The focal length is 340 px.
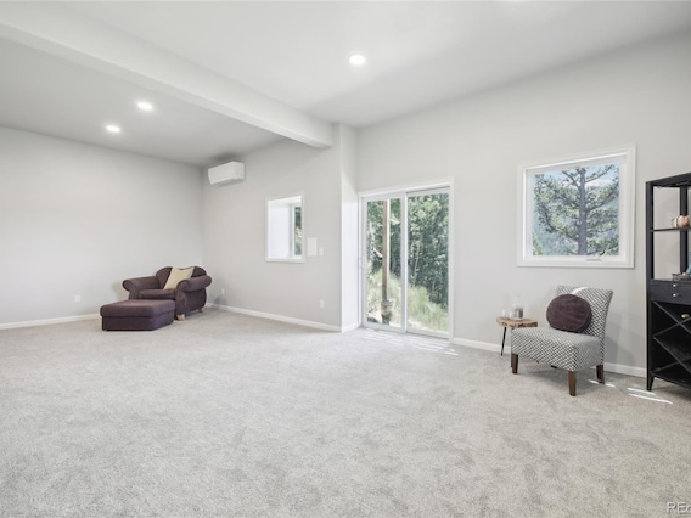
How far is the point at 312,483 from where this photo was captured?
169cm

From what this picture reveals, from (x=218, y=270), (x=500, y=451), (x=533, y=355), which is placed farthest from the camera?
(x=218, y=270)

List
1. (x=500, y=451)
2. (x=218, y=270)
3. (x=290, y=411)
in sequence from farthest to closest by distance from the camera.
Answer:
(x=218, y=270) > (x=290, y=411) > (x=500, y=451)

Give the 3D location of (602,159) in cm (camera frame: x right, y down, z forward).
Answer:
(249, -96, 325)

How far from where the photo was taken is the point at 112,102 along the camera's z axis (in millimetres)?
4339

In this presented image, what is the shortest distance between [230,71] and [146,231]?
4.39m

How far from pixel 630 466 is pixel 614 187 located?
101 inches

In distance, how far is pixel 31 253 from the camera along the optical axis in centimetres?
554

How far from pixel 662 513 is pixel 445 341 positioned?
2919 millimetres

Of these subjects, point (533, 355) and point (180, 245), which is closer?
point (533, 355)

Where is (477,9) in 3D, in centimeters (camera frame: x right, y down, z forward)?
(102, -193, 262)

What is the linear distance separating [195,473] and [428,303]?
11.3ft

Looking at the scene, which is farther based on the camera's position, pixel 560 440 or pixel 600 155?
pixel 600 155

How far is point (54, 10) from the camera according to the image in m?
2.68

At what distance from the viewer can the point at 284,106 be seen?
442 cm

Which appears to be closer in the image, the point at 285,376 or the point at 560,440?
the point at 560,440

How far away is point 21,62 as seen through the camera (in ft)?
11.4

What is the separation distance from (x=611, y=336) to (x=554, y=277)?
0.71 metres

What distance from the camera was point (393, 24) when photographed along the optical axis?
9.32ft

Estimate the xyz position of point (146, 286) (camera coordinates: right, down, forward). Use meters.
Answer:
(-3.51, 0.48, 6.22)

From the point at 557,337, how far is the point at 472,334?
4.25 feet

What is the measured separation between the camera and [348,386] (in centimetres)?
294

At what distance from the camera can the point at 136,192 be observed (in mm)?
6666
